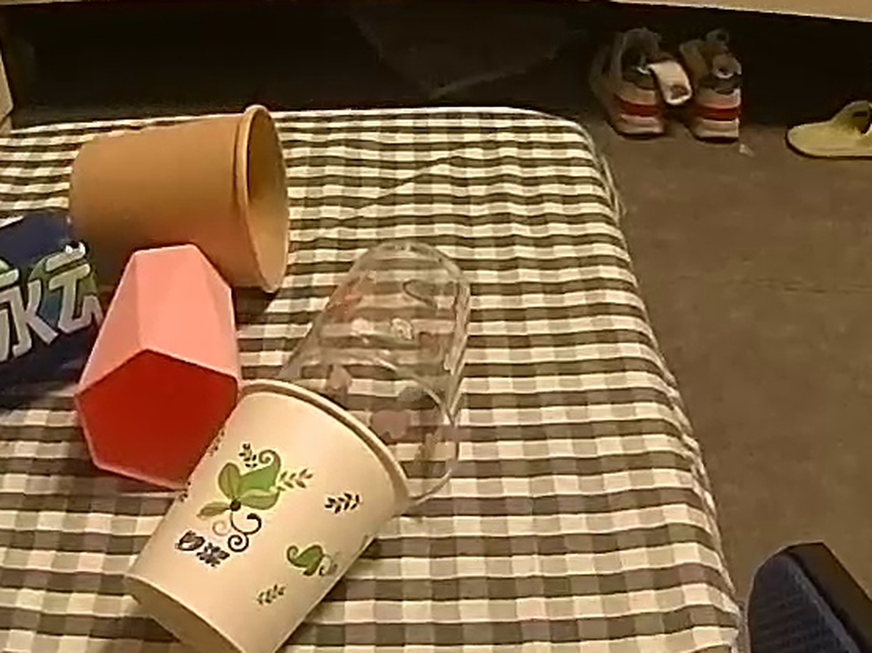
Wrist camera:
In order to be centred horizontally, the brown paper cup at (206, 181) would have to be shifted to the right.
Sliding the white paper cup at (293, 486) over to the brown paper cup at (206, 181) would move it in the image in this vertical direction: up.
